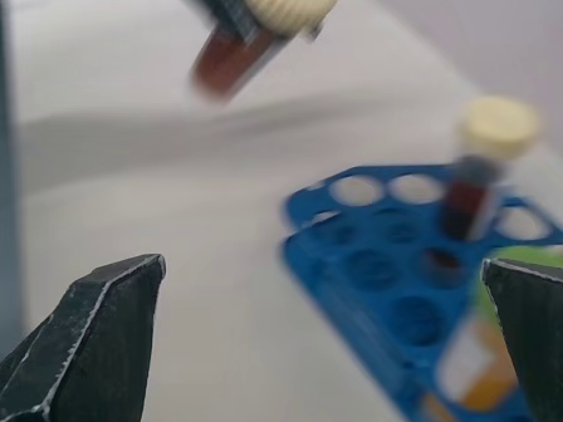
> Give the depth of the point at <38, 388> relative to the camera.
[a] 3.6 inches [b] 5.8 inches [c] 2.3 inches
c
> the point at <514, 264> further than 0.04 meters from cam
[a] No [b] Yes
b
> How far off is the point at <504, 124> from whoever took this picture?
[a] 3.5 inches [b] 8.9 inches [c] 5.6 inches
b
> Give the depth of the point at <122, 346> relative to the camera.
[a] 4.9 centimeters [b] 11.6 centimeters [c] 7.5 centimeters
c
